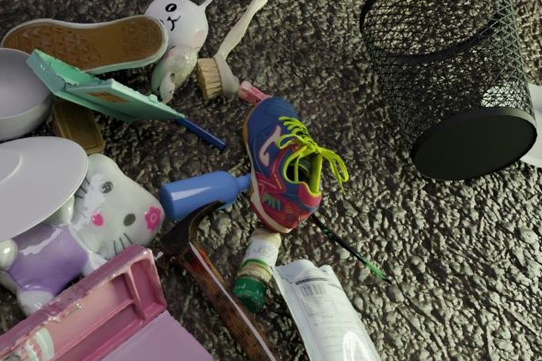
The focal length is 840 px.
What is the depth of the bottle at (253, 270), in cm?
101.4
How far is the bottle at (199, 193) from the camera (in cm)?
106.8
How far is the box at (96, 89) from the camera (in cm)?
105.7
